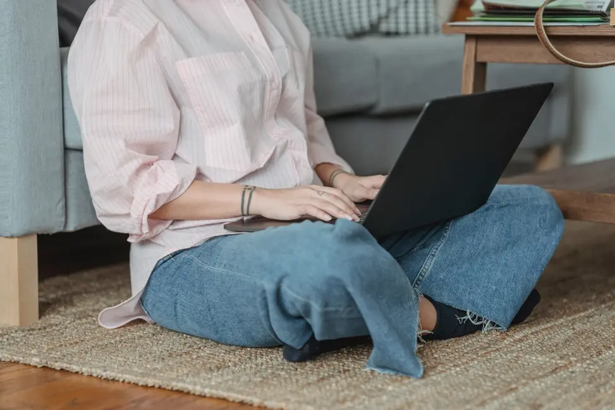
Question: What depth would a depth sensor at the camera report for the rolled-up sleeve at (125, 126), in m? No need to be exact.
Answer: The camera is 1.9 meters from the rolled-up sleeve at (125, 126).

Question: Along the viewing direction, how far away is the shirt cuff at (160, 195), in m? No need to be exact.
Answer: It's about 1.9 meters away.

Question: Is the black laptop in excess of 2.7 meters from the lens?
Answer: No

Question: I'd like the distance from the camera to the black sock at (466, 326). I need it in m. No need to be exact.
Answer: Depth: 2.0 meters.

